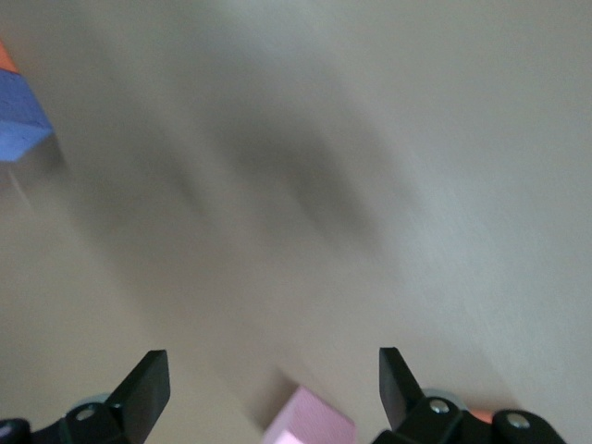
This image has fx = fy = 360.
the pink block relative offset (hand frame): 1.9 centimeters to the right, 10.7 centimeters down and 10.3 centimeters forward
